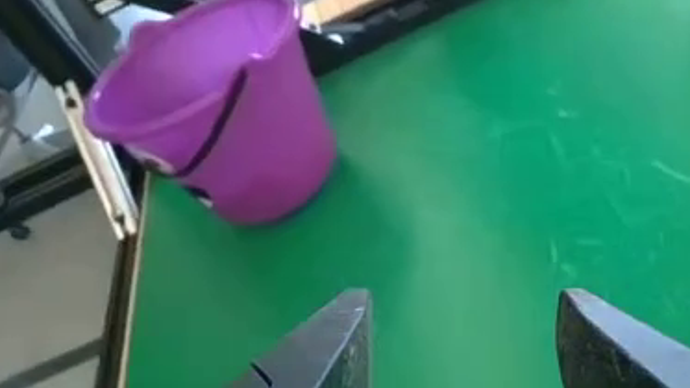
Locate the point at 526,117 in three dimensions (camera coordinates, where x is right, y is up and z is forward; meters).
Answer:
(0.139, 0.059, 0.448)

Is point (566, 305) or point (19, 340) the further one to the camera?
point (19, 340)

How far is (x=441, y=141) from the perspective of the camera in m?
0.472

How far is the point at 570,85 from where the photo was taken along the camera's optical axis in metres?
0.451

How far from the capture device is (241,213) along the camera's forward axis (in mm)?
472

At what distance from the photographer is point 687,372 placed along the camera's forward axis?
0.067 metres

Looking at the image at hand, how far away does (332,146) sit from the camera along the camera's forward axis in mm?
496

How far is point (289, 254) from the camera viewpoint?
0.455m

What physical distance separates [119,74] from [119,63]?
0.033 ft

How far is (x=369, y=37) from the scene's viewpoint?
2.021ft

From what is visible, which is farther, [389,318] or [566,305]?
[389,318]

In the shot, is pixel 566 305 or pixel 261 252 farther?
pixel 261 252

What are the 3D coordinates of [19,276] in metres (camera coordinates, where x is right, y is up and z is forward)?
(-1.243, -0.322, 2.477)

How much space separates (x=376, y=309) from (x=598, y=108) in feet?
0.714

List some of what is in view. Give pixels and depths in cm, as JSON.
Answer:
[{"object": "purple cup", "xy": [213, 111], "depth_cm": 38.6}]

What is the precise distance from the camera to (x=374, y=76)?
584mm

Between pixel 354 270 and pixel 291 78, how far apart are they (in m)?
0.138

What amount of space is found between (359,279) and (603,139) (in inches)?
7.61
